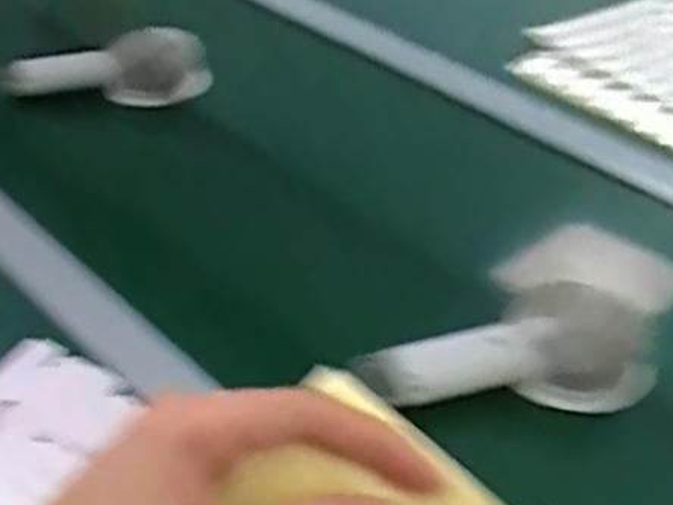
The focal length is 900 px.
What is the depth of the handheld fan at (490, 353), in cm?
57.3
